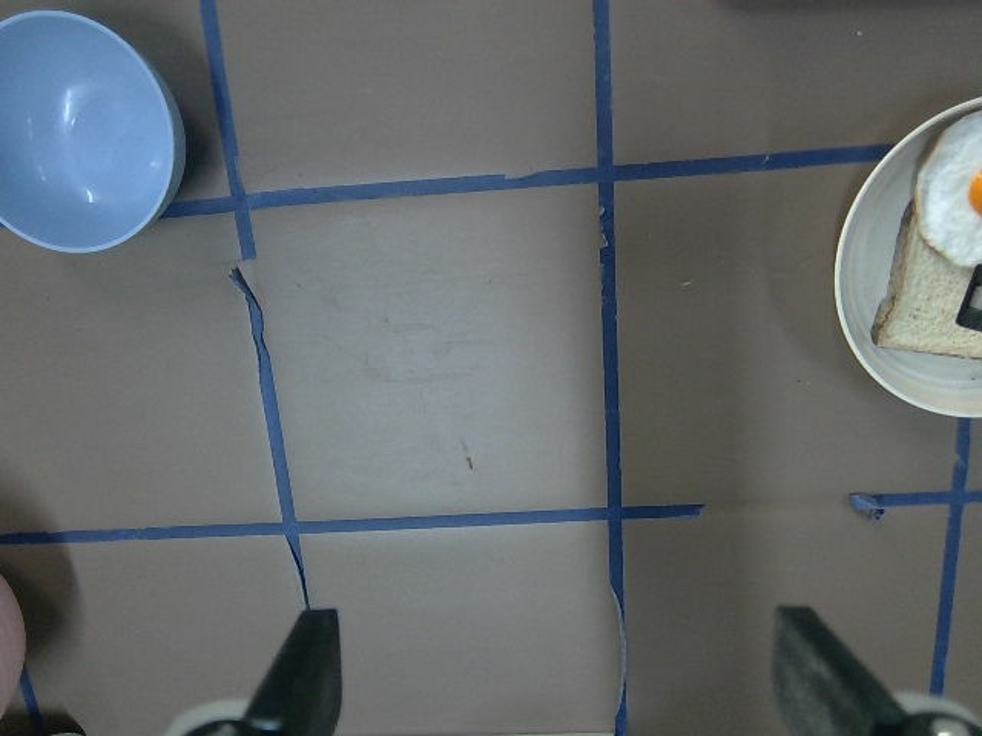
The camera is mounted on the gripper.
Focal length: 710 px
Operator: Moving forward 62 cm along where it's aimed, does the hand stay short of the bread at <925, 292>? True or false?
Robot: False.
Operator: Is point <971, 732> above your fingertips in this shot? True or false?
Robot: False.
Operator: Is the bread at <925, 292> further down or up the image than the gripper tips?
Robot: Up.
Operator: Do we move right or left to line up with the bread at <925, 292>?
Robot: Right.
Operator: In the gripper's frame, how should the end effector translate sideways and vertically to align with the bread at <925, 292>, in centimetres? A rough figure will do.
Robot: 25 cm to the right, then 7 cm up.
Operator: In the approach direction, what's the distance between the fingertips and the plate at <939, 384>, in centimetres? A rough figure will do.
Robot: 31 cm.
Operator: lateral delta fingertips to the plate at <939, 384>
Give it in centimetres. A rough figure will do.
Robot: 27 cm to the right.
